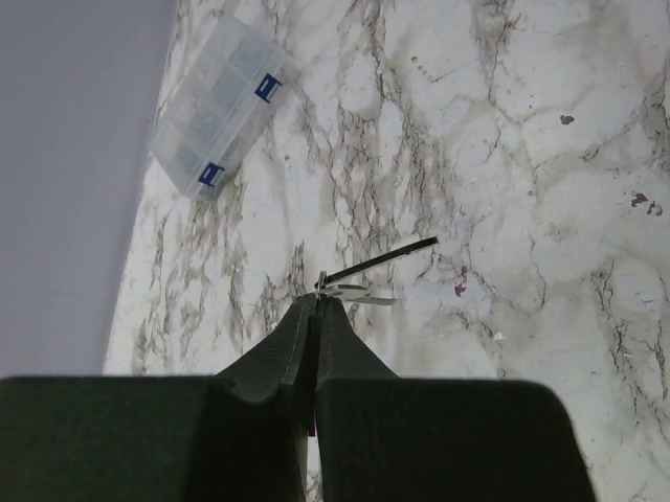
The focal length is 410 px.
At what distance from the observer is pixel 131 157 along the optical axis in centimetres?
62.1

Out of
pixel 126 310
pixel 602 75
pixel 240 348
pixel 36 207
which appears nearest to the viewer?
pixel 602 75

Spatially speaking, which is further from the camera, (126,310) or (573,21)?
(126,310)

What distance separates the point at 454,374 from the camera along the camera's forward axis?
1.049 ft

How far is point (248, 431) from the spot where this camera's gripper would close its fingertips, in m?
0.10

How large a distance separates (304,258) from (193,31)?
438 millimetres

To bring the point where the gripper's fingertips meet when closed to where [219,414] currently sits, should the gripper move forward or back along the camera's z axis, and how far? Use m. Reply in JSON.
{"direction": "back", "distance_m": 0.111}

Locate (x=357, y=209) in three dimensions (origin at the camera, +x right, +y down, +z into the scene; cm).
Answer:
(1.8, -4.5, 39.6)

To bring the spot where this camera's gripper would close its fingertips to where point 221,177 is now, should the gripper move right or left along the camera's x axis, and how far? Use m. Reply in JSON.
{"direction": "left", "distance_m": 0.132}

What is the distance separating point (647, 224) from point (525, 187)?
8.3cm

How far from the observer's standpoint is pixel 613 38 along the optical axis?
30.0 cm

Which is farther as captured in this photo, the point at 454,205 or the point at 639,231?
the point at 454,205

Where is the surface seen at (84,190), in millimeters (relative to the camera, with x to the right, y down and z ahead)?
(-355, -91, 568)

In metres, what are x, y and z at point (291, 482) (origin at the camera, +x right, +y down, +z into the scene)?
(-0.008, 0.039, 0.070)

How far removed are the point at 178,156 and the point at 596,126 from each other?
43.7 cm

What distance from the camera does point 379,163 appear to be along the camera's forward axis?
39.2 cm

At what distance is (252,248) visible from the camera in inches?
18.32

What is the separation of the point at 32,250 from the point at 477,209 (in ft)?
1.77

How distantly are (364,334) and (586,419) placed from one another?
6.97 inches

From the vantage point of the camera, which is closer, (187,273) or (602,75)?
(602,75)

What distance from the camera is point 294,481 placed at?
2.77 inches

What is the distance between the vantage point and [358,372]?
80 mm

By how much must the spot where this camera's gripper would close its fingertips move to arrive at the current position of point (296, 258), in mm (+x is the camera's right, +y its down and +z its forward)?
(-37, -16, 278)

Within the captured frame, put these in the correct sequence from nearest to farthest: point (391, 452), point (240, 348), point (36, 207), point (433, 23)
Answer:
1. point (391, 452)
2. point (433, 23)
3. point (240, 348)
4. point (36, 207)

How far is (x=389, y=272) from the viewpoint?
36.6 cm

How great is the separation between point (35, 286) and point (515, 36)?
612mm

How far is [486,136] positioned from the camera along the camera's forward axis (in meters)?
0.34
